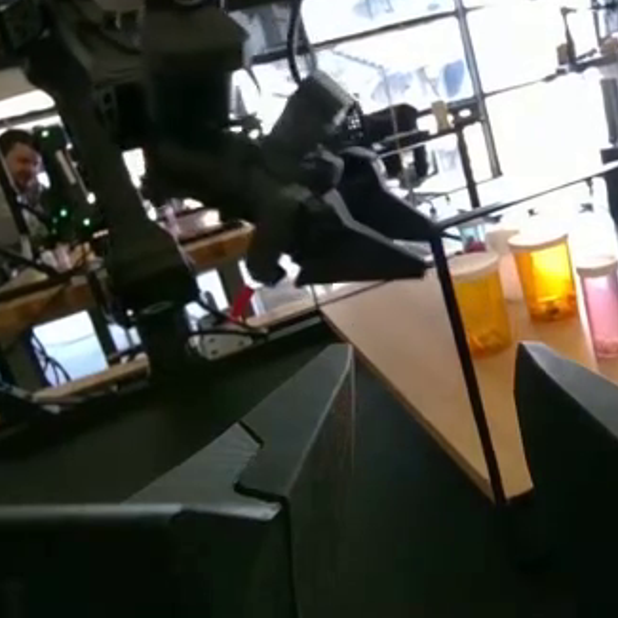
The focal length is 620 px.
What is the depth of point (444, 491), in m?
0.405
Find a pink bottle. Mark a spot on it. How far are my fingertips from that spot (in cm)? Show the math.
Where the fingertips would meet: pixel (454, 382), depth: about 10.9 cm
Pink bottle: pixel (598, 272), depth: about 42.8 cm
Ahead = object depth - fingertip depth = 42.8 - 10.9 = 31.9 cm
Right of the fingertips: about 13.1 cm
Down from the fingertips: about -2.1 cm
Total distance = sqrt(ahead^2 + right^2 + down^2) = sqrt(31.9^2 + 13.1^2 + (-2.1)^2) = 34.5 cm
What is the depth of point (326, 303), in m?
0.686
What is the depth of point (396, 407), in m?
0.529
